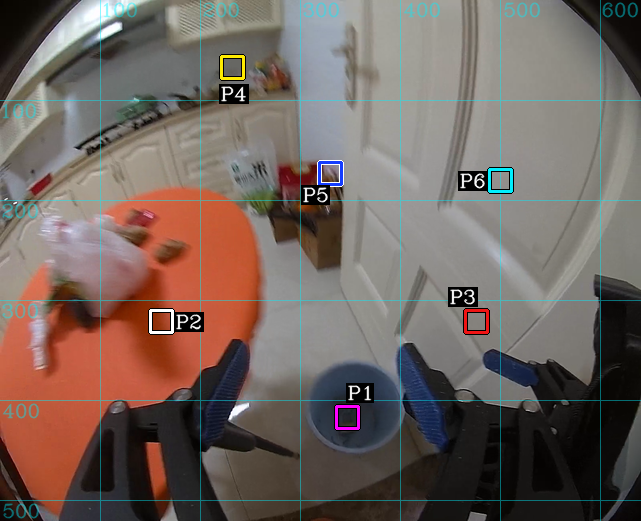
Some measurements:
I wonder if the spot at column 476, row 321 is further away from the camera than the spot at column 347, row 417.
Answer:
no
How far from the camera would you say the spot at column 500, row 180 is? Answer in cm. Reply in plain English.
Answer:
Around 23.8 centimetres.
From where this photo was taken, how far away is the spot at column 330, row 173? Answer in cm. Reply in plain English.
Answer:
Somewhere near 115.6 centimetres.
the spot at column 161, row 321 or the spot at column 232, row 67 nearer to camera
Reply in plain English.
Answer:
Closer: the spot at column 161, row 321
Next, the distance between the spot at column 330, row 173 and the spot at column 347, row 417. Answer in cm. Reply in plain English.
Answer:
About 103.4 centimetres apart.
